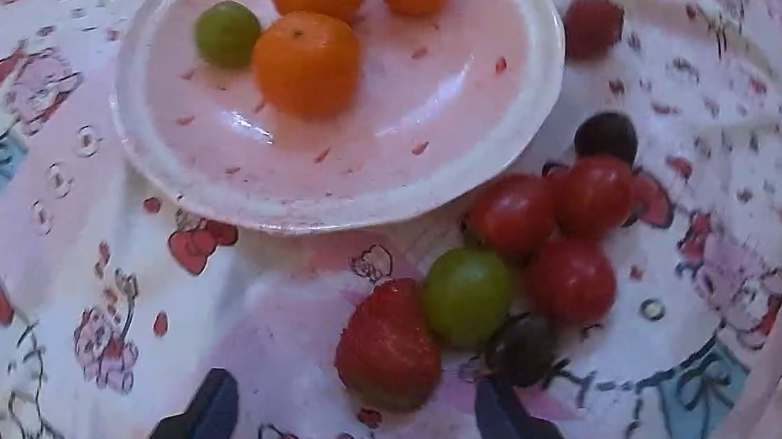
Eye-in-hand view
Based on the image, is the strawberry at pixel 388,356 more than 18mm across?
Yes
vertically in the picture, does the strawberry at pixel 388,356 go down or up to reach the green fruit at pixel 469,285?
Up
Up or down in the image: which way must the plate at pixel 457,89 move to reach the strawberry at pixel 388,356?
Down
